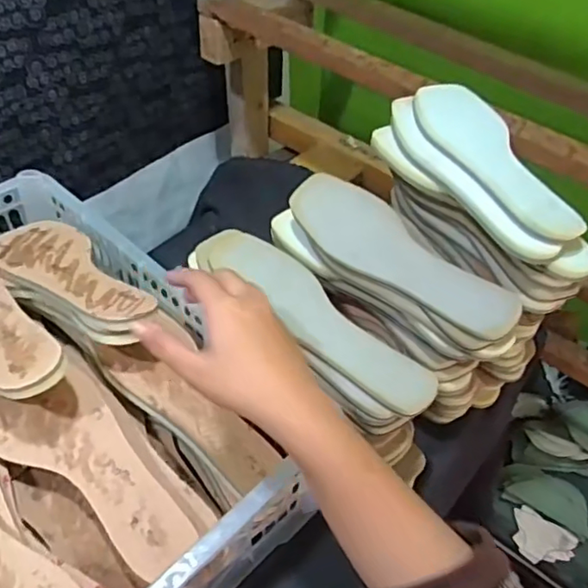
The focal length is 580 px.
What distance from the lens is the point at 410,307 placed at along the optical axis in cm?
51.2

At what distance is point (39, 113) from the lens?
0.780 meters

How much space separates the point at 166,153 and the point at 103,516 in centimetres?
69.9

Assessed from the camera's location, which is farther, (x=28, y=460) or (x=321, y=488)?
(x=28, y=460)

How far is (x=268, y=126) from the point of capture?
1033 millimetres

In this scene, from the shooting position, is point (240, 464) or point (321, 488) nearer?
point (321, 488)

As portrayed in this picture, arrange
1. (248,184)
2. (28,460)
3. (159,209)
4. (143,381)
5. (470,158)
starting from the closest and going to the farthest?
(28,460)
(143,381)
(470,158)
(248,184)
(159,209)

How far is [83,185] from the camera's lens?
0.890 m

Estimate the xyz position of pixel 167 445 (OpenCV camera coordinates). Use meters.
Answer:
(-0.110, 0.134, 0.509)

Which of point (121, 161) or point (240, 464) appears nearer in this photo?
point (240, 464)

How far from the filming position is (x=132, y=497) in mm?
427

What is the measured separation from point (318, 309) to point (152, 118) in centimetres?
56.8

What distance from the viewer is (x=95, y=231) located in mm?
593

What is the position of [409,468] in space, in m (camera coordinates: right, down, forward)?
(0.111, 0.168, 0.543)

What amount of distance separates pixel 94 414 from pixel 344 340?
0.205 meters

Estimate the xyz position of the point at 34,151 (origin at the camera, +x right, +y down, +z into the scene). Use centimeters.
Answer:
(-33.7, -18.3, 79.6)

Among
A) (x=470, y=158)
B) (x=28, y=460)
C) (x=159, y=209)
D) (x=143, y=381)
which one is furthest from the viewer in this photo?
(x=159, y=209)

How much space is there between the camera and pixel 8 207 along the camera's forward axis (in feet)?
2.091

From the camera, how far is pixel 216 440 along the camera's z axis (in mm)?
478

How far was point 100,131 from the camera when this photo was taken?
87.0 centimetres

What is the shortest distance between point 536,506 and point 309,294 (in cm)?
54.6

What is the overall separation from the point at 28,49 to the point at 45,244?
30.0 cm

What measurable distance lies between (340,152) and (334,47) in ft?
0.800
